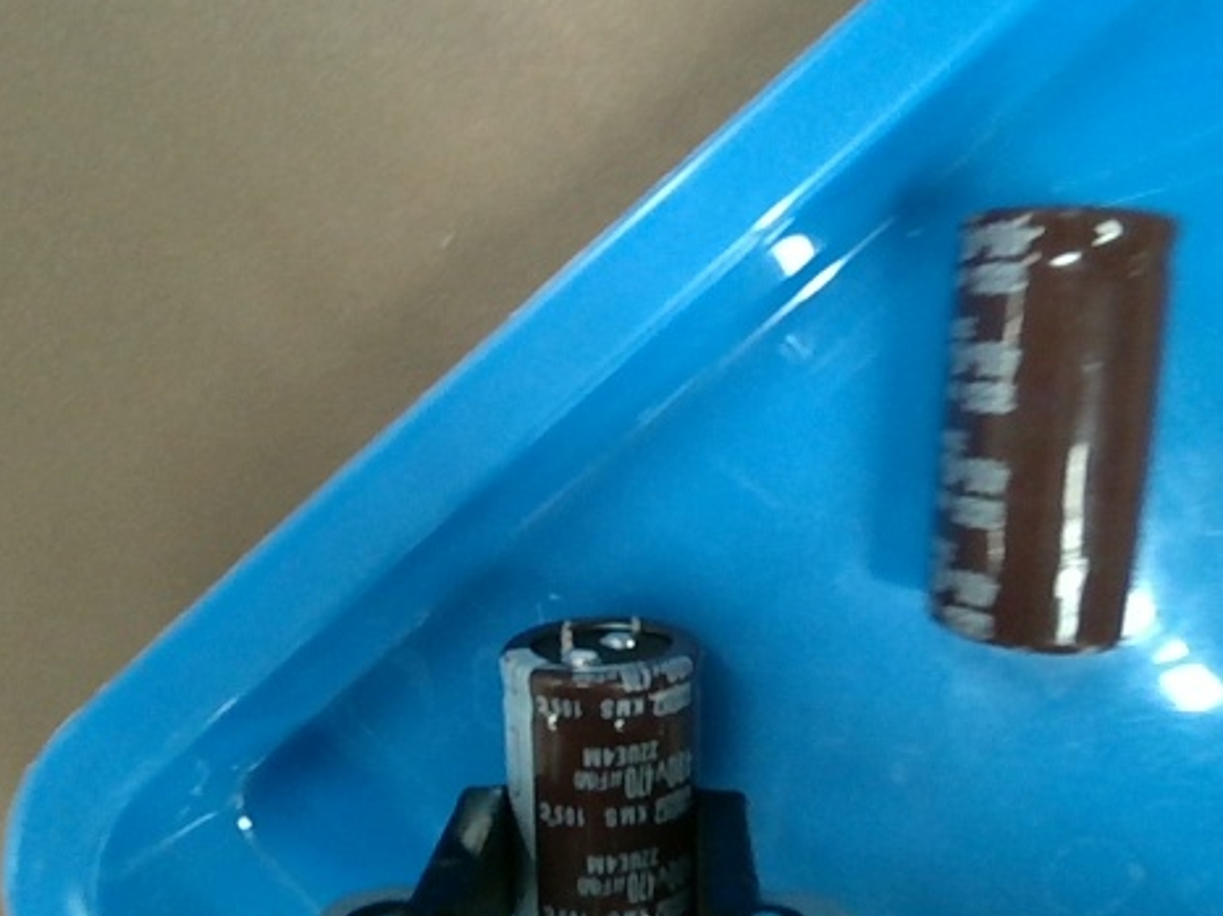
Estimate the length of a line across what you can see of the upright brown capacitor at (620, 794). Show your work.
Physical span ≈ 2.7 cm
Edges: (509, 796), (693, 793)
Apparent span = sqrt((693 - 509)^2 + (796 - 793)^2) = 184 px
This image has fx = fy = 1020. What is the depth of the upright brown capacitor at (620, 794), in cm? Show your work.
Depth = focal length * physical span / apparent span = 1020 * 2.7 / 184 = 15.0 cm
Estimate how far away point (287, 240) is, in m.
0.163
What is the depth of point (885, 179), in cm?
14.8
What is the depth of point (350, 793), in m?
0.175
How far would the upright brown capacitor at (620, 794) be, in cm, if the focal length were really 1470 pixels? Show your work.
Depth = focal length * physical span / apparent span = 1470 * 2.7 / 184 = 21.6 cm
